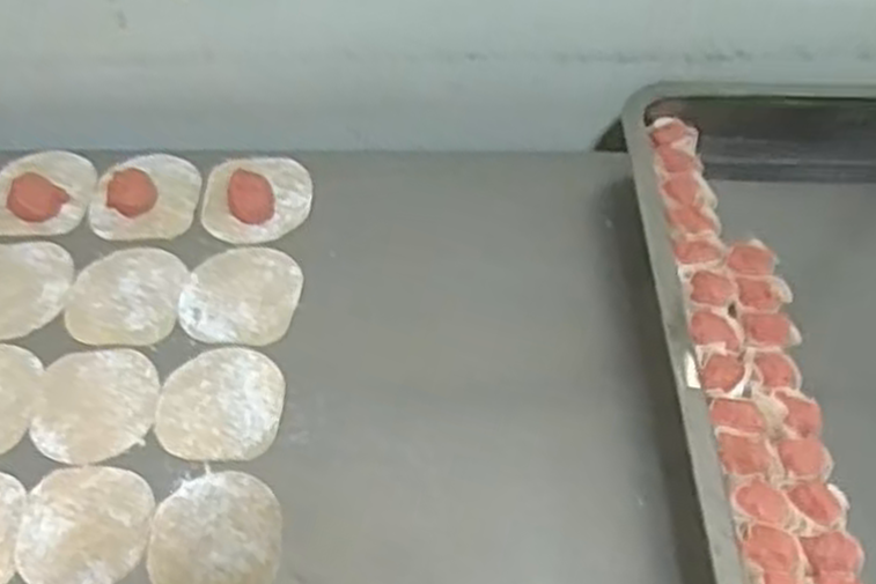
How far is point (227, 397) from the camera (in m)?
0.59
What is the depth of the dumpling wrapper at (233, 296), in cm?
64.1
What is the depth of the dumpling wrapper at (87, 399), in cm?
59.8
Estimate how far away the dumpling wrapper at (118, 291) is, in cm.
64.5
